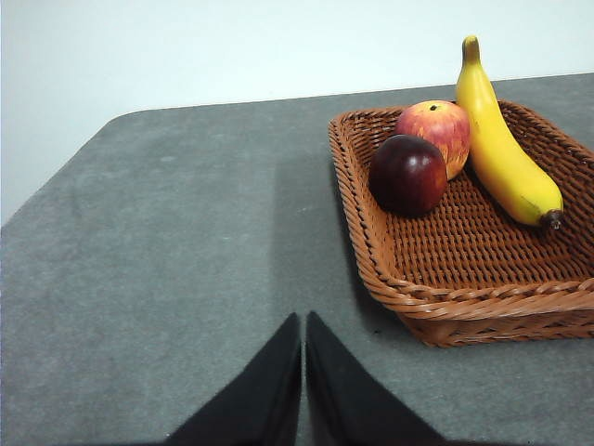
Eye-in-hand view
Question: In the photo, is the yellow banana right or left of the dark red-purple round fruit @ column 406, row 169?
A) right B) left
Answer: A)

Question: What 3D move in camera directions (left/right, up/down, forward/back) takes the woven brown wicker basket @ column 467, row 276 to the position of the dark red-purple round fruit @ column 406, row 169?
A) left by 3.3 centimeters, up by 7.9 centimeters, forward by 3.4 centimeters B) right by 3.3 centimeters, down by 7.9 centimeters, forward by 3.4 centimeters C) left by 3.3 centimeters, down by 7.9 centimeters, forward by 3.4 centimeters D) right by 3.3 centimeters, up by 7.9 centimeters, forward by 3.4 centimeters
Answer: A)

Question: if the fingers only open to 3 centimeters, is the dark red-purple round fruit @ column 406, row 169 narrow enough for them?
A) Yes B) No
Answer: B)

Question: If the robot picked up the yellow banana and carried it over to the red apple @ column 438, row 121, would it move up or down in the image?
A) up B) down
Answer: A)

